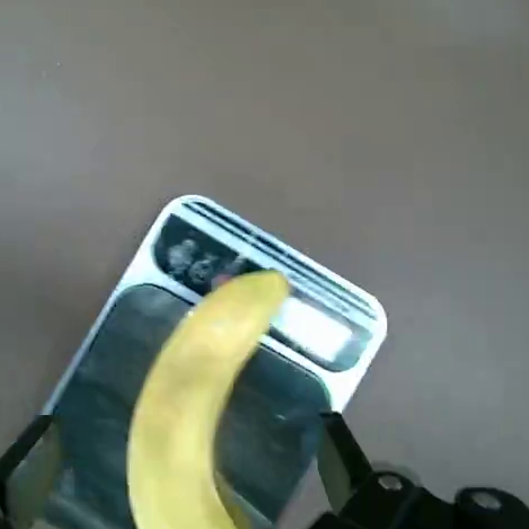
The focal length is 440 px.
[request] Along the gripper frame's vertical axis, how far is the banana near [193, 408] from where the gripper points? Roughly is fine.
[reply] Down 2 centimetres.
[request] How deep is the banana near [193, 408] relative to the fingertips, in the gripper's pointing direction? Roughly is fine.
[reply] About 5 centimetres.
